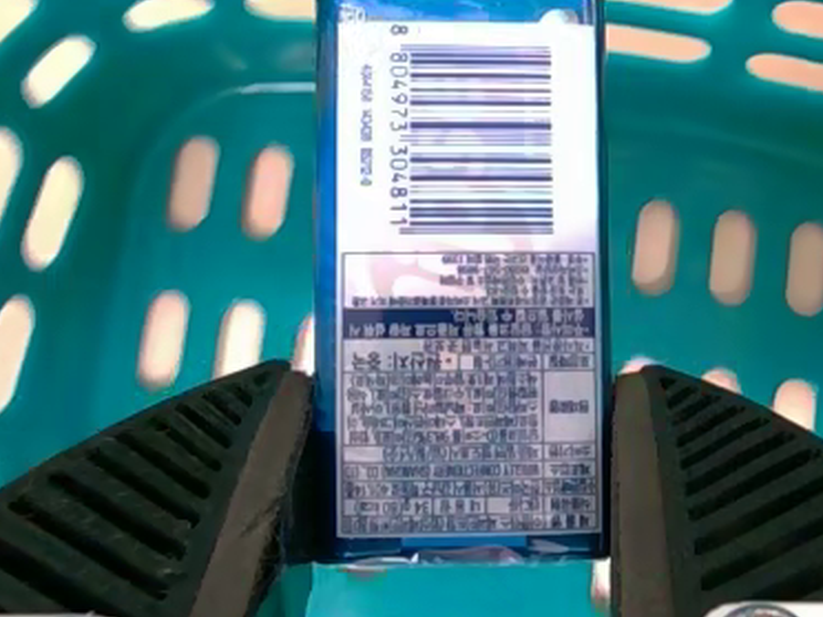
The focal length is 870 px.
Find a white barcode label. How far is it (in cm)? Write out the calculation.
Pixel: (463, 237)
Endpoints: (469, 23), (469, 536)
Span in pixels = 536 - 23 = 513 px
True span ≈ 6.9 cm
Depth = focal length · true span / span in pixels = 870 · 6.9 / 513 = 11.7 cm
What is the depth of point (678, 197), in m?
0.202
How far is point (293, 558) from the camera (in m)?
0.101
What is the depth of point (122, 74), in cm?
18.3
